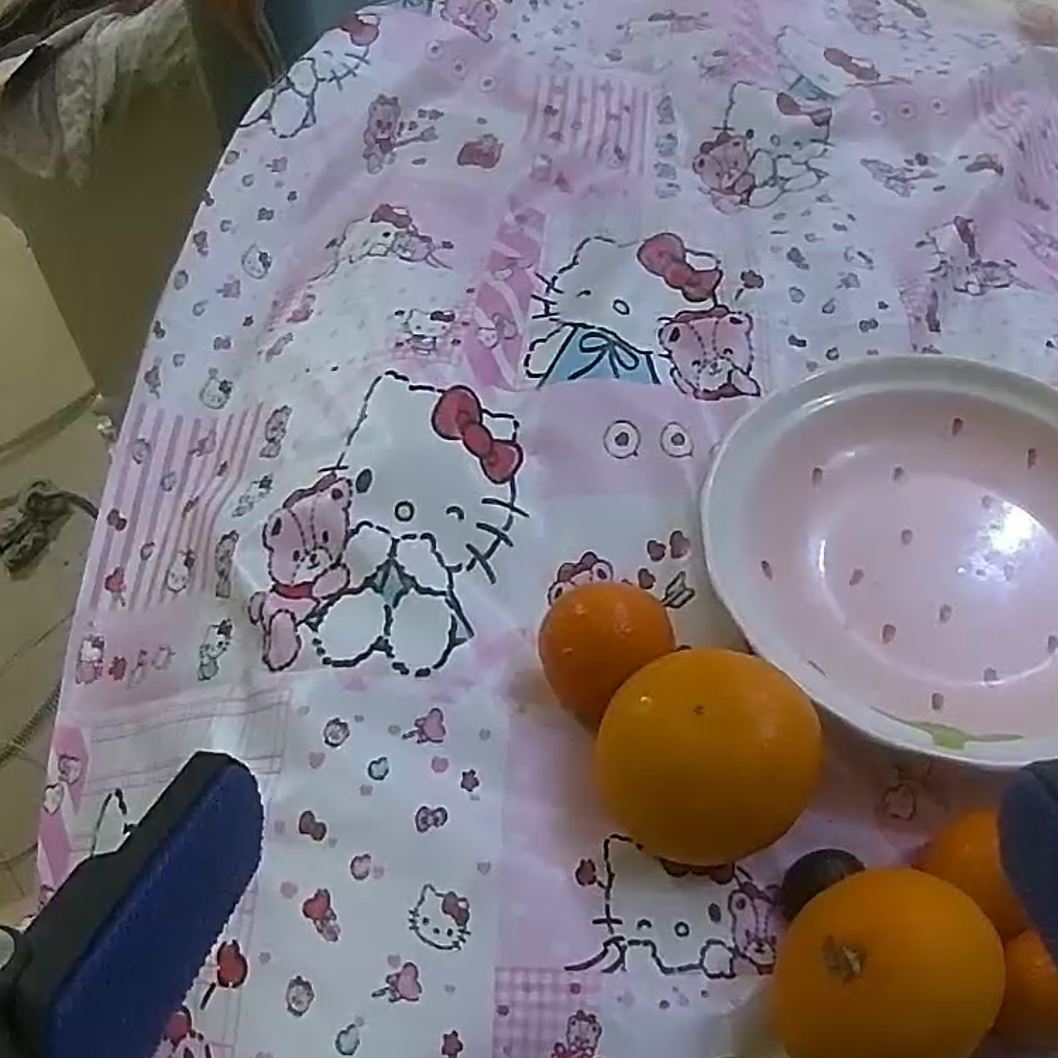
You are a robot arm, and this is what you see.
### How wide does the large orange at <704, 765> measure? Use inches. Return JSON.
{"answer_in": 2.4}

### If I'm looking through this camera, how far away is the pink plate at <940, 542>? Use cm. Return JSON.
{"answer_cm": 33.3}

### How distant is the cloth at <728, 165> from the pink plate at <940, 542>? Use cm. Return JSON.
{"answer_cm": 30.9}

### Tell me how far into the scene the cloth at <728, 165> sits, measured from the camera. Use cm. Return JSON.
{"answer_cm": 52.5}

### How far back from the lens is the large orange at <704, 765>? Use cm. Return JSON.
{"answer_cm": 22.5}

